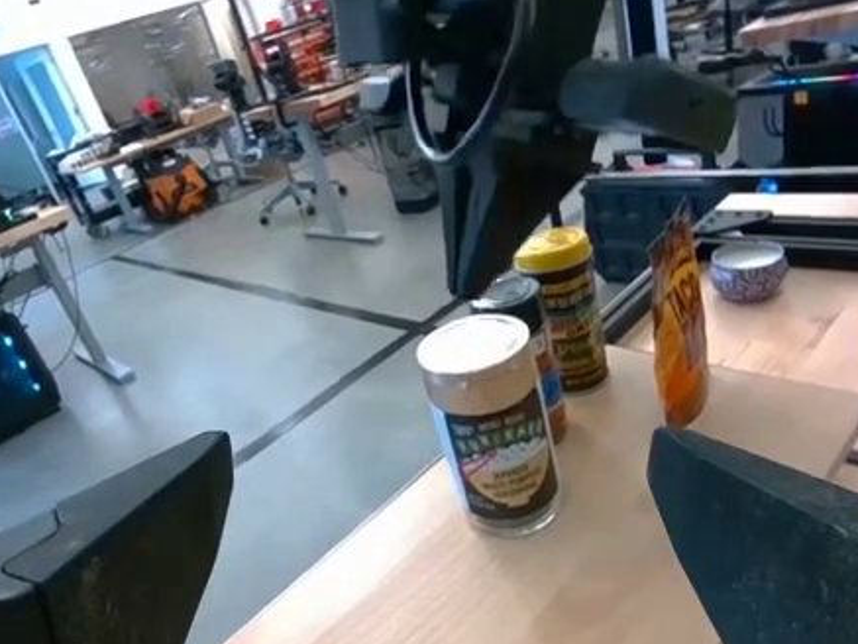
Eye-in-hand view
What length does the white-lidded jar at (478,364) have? 4.9 in.
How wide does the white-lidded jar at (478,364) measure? 2.2 in.
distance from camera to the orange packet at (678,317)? 14.4 in.
